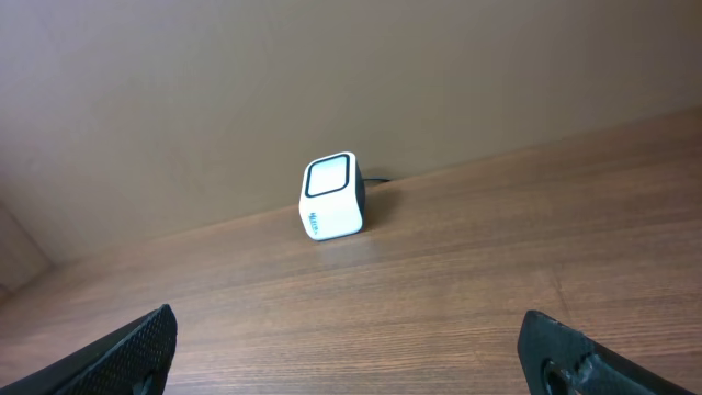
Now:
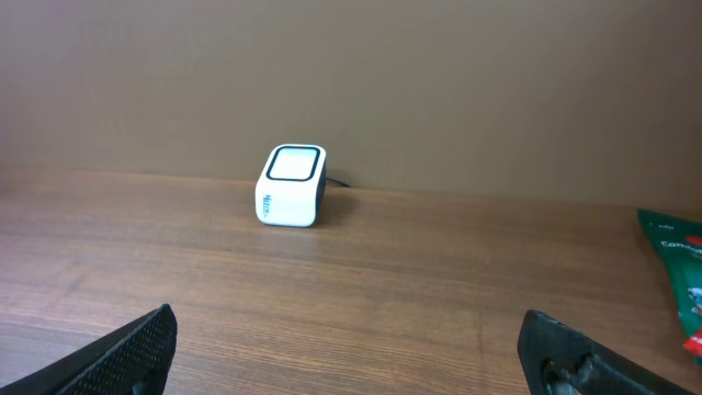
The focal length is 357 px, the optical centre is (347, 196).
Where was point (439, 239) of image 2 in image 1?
[492, 206]
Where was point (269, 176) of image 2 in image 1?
[308, 194]
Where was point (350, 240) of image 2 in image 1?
[402, 233]
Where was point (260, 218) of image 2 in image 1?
[312, 237]
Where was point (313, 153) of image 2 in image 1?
[343, 160]
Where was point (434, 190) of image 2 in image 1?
[475, 157]
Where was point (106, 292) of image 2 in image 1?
[195, 342]
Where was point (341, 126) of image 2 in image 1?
[363, 125]
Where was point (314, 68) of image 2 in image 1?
[319, 80]
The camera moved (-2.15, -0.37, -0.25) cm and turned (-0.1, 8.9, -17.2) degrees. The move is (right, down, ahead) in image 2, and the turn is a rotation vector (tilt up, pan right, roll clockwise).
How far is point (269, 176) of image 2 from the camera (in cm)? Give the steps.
Match in image 1: (308, 194)
Lens distortion: small
With the camera's turn undone = (308, 194) rotated by (0.1, -8.9, 17.2) degrees = (254, 173)
Parallax in x = 254 - 269 = -15 px
Pixels from centre = 254 - 347 = -93 px
Depth = (focal length * move right - pixels from centre * move ahead) / parallax = (357 * (-2.15) - (-93) * (-0.25)) / (-15) = (-767.55 - 23.25) / (-15) = -790.8 / (-15) = 52.7 cm
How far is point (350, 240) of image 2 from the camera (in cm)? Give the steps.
Match in image 1: (402, 233)
Lens distortion: small
With the camera's turn undone = (402, 233) rotated by (0.1, -8.9, 17.2) degrees = (334, 238)
Parallax in x = 334 - 350 = -16 px
Pixels from centre = 334 - 347 = -13 px
Depth = (focal length * move right - pixels from centre * move ahead) / parallax = (357 * (-2.15) - (-13) * (-0.25)) / (-16) = (-767.55 - 3.25) / (-16) = -770.8 / (-16) = 48.2 cm
